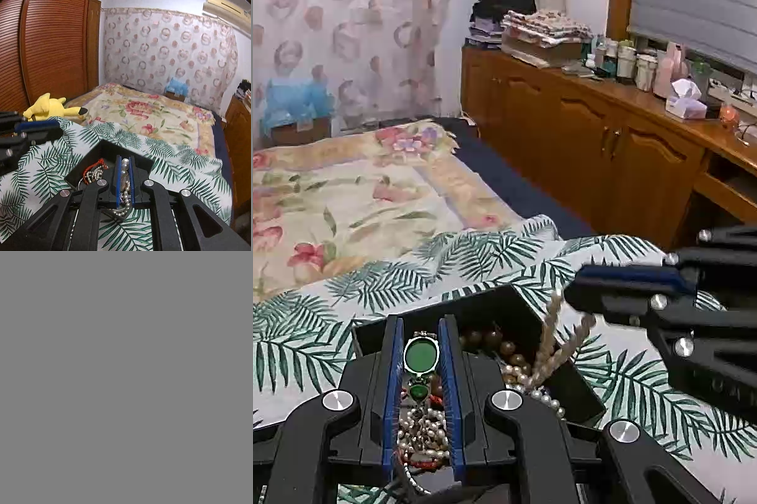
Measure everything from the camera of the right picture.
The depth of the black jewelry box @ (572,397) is 0.25 metres.
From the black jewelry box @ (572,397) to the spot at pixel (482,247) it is 0.44 metres.
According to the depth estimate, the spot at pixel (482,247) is 0.67 metres from the camera.
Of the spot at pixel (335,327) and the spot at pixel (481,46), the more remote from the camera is the spot at pixel (481,46).
